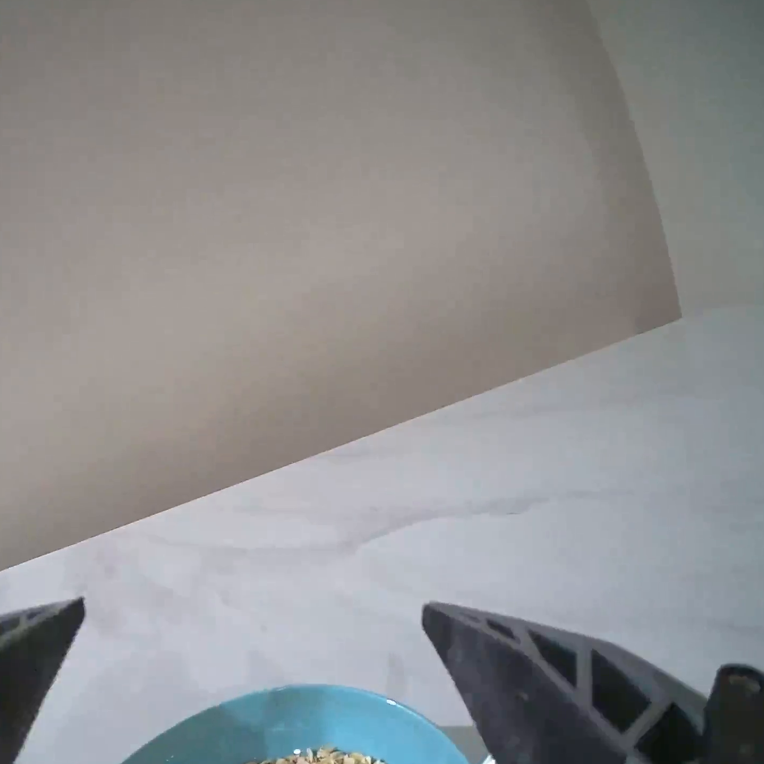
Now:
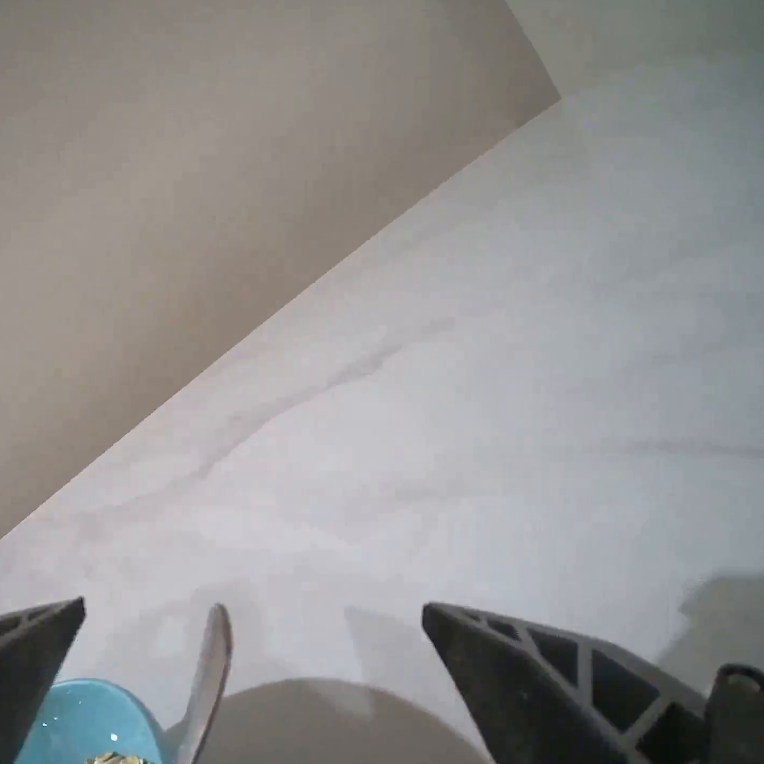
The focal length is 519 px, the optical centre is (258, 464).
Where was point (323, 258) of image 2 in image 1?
[444, 387]
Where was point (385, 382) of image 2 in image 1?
[534, 524]
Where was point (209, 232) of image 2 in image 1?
[357, 337]
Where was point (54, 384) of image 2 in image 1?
[180, 420]
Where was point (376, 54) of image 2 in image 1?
[541, 231]
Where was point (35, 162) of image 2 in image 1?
[233, 232]
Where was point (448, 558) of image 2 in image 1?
hidden
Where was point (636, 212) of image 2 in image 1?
[747, 451]
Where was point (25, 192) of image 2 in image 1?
[216, 254]
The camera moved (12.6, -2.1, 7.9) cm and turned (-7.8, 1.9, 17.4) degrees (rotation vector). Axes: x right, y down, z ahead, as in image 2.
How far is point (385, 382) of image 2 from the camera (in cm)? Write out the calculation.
Match in image 1: (534, 524)
Lens distortion: too large to triangulate
Depth by eye ≈ 34.1 cm
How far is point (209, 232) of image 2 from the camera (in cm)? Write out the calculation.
Match in image 1: (357, 337)
Lens distortion: small
Corrected for the turn = (357, 337) rotated by (7.8, -1.9, -17.4) degrees = (289, 238)
Shift in x = 289 − 209 = 80 px
Pixels from centre = 289 − 258 = 31 px
Depth = (focal length × move right − pixels from centre × move ahead) ÷ shift = (519 × 12.6 − 31 × 7.9) ÷ 80 = (6539.4 − 244.9) ÷ 80 = 6294.5 ÷ 80 = 78.7 cm
